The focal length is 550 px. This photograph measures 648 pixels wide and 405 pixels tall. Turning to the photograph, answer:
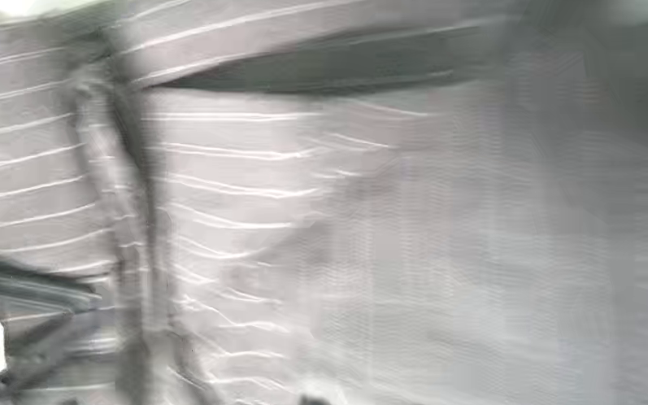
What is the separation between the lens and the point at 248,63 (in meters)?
0.190

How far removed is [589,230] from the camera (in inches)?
6.42

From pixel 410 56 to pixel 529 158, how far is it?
0.041m

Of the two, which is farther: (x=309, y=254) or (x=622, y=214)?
(x=309, y=254)

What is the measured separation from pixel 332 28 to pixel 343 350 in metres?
0.102

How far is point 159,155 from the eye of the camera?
0.217 meters

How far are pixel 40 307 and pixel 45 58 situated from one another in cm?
9.3

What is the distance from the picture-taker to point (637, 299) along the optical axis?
16.2 cm

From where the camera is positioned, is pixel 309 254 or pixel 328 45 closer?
pixel 328 45

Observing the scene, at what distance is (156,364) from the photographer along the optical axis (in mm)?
247

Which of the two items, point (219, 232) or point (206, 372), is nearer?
point (219, 232)

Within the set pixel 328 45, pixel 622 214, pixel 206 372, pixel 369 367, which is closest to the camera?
pixel 622 214

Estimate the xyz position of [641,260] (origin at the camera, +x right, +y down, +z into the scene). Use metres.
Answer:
(0.073, 0.011, 0.160)

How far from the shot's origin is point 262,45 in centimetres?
18.6

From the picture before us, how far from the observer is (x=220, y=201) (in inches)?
8.16

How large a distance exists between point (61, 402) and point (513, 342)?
6.87 inches

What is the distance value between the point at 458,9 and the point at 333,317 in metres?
0.102

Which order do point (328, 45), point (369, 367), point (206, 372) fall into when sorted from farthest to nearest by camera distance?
point (206, 372) → point (369, 367) → point (328, 45)

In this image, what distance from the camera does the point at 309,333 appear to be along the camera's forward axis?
207 millimetres

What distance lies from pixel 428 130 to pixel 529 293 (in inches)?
1.91

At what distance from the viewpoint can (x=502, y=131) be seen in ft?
0.544

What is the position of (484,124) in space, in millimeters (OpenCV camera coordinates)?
(42, -22, 167)

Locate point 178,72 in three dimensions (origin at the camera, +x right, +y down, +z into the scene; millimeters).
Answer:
(-56, -47, 203)
